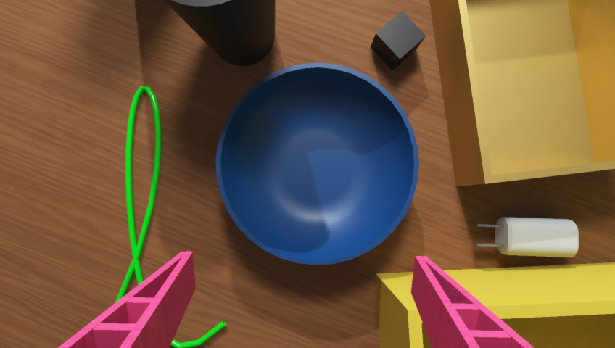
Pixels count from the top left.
Input: Give me the depth of the tray @ (526, 86). (in centimetres)
Output: About 27.3cm.
Input: Tell me the distance from the viewpoint to the cube @ (397, 40). (in centimetres)
Output: 25.5cm or so.
Input: is the spot at (594, 159) further away than 60cm from cam
Output: No
